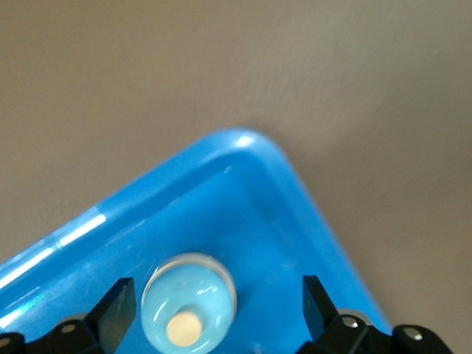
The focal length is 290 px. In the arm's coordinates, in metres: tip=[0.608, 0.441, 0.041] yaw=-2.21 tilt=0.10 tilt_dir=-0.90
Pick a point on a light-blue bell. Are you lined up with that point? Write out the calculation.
Light-blue bell: pixel (187, 298)
Going straight down, the gripper lands at: (219, 273)
Error right in the picture ≈ -0.018 m
Error up in the picture ≈ -0.010 m
Picture right, in the arm's axes = (cos(yaw), sin(yaw)) = (cos(-2.21), sin(-2.21)) = (-0.597, -0.803)
Picture up, in the arm's axes = (-sin(yaw), cos(yaw)) = (0.803, -0.597)
Move = error right * picture right + error up * picture up = -0.018 * (-0.597, -0.803) + (-0.010) * (0.803, -0.597) = (0.003, 0.020) m
New position = tip + move = (0.608, 0.441) + (0.003, 0.020) = (0.611, 0.461) m
Length of the move = sqrt(0.003^2 + 0.020^2) = 0.02022 m
Lined up (within 0.02 m)? 0.02022 >= 0.02, so no
